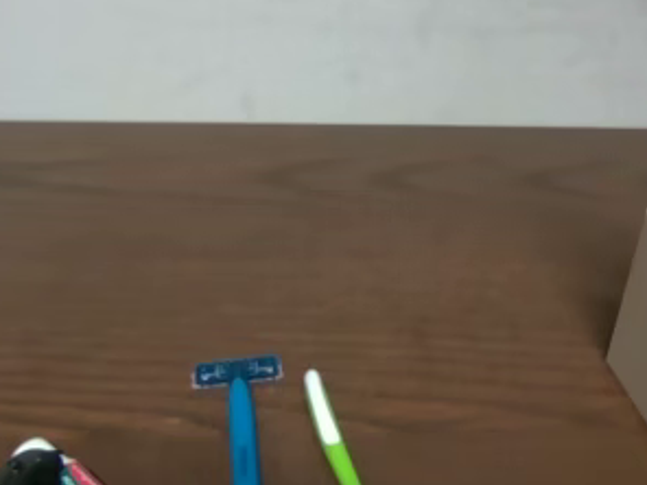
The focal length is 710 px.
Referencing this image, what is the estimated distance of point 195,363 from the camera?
0.36 metres

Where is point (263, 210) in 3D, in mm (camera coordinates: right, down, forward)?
(-39, -22, 490)

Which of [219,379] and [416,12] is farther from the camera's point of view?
[416,12]

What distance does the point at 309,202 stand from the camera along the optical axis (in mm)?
502

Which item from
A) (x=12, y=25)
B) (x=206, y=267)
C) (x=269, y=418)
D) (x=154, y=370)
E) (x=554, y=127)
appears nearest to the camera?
(x=269, y=418)

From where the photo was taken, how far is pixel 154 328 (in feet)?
1.27

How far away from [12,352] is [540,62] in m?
0.45

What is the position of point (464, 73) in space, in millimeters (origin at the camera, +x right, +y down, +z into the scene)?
(120, -143, 588)

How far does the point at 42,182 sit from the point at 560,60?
418 millimetres

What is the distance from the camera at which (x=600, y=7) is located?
55.6cm

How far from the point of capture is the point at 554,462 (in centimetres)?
30.4

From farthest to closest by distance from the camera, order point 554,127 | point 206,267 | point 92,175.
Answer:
1. point 554,127
2. point 92,175
3. point 206,267

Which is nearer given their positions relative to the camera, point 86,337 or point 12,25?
point 86,337

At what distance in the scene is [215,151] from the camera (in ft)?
1.87

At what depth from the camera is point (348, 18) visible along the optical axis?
1.857ft

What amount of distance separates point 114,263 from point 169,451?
0.518 ft

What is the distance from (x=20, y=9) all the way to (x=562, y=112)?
1.476 ft

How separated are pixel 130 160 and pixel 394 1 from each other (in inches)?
9.45

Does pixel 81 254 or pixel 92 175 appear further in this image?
pixel 92 175

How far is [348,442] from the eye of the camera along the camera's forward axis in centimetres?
31.7

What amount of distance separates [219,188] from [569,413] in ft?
0.96

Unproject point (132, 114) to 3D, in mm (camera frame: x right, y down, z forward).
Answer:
(-159, -108, 615)

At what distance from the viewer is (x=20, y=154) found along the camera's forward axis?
56.6 centimetres
